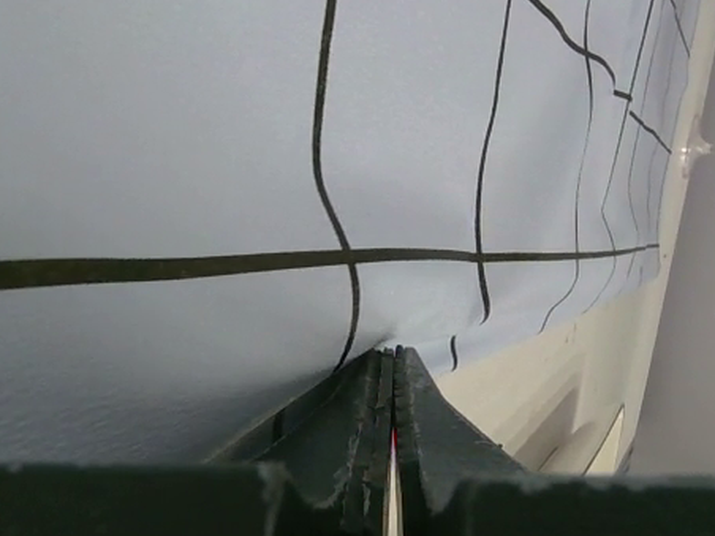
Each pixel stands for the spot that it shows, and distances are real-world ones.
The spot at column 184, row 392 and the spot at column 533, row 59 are 0.159 m apart.
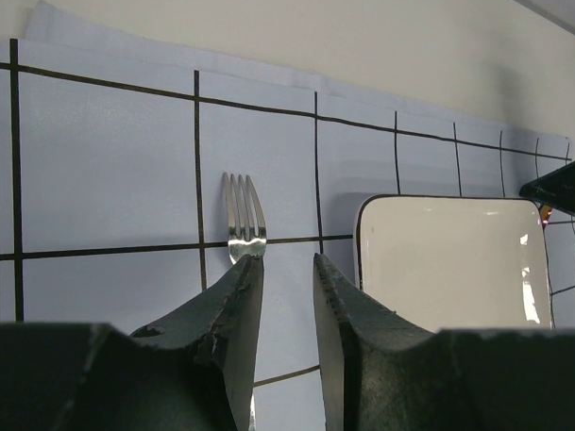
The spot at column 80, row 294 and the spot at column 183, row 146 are 0.090 m apart.
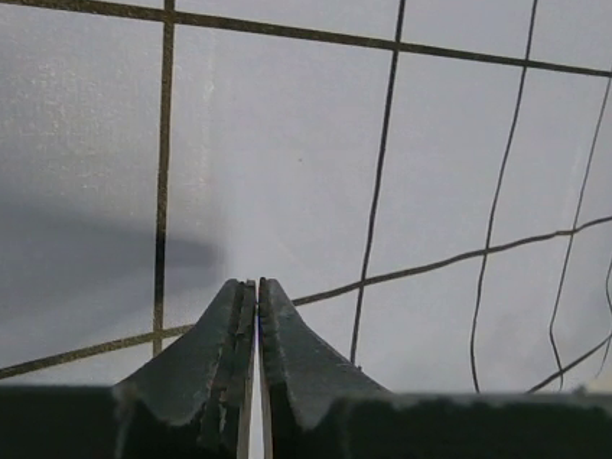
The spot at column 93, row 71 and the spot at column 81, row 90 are 0.005 m apart.
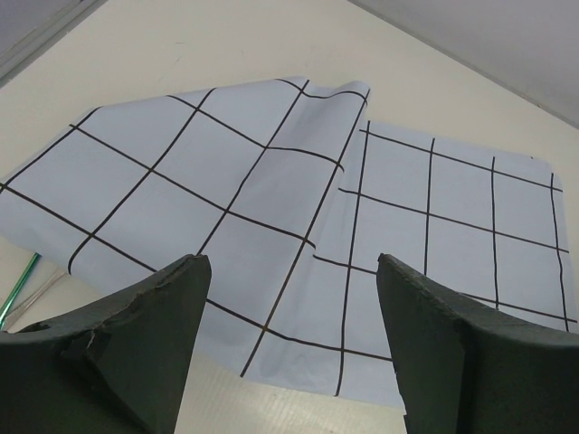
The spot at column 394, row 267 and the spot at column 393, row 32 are 0.471 m apart.
